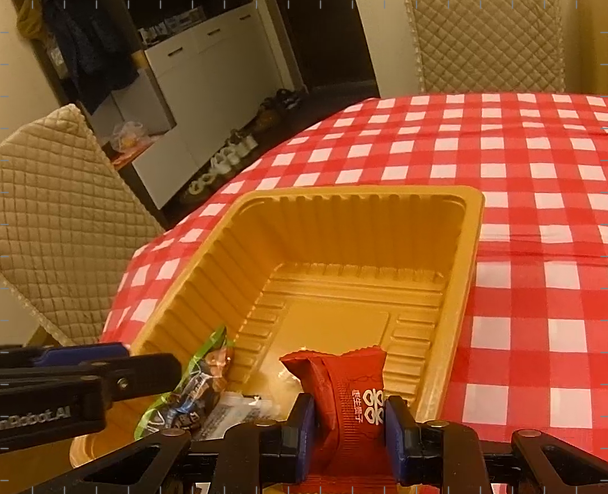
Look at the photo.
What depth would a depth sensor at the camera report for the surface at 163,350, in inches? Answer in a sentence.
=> It's 11.3in away.
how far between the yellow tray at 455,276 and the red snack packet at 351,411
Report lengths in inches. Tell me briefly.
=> Looks like 5.2in.
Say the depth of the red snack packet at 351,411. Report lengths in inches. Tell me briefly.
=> 4.9in, roughly.
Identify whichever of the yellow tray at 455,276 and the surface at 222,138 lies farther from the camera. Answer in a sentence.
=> The surface at 222,138 is deeper.
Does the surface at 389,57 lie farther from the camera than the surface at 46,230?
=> Yes
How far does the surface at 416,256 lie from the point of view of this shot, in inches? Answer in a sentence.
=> The surface at 416,256 sits about 12.8in away.
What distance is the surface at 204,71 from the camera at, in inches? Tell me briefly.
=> Estimated at 94.9in.
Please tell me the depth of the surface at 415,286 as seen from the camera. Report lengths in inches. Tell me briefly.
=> Around 12.6in.
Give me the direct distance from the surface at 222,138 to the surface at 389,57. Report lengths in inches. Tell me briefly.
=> approx 58.9in
